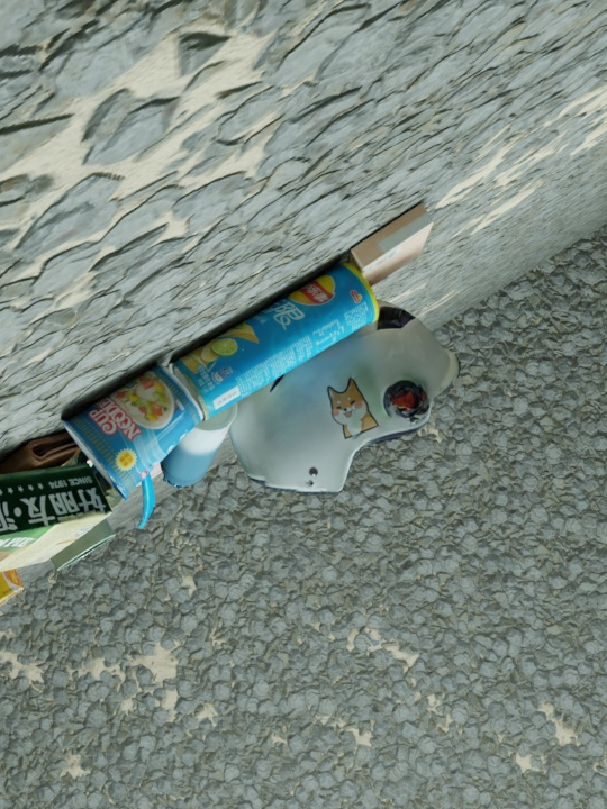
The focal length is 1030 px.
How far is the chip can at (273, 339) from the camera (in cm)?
104.5
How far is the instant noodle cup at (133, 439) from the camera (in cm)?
98.8
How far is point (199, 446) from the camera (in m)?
1.153
